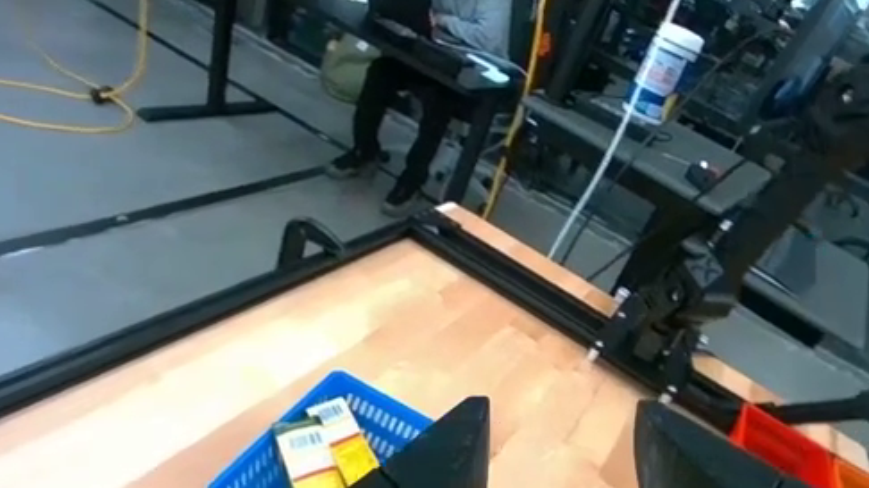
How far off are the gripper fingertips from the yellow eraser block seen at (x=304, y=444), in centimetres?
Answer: about 34.3cm
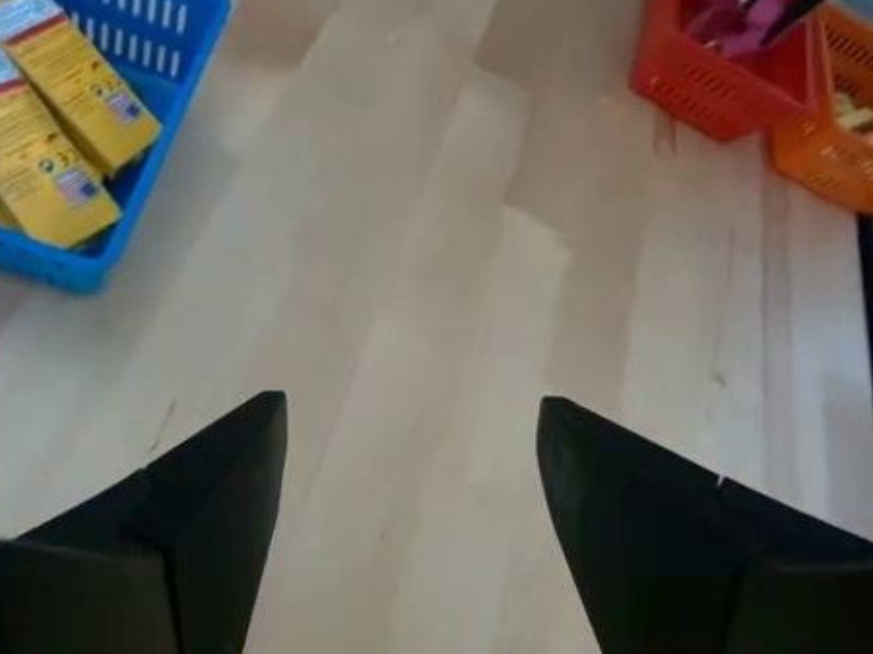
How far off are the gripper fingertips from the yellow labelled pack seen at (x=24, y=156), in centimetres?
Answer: about 20.0cm
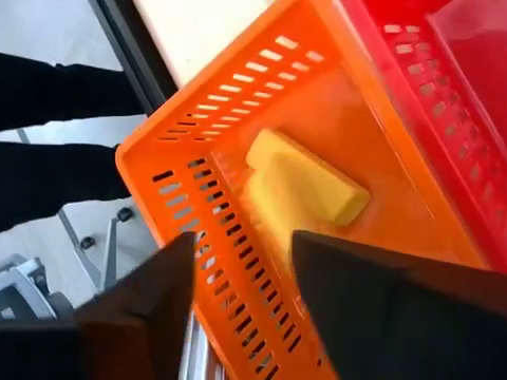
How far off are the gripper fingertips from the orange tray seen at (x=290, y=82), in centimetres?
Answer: about 8.5cm
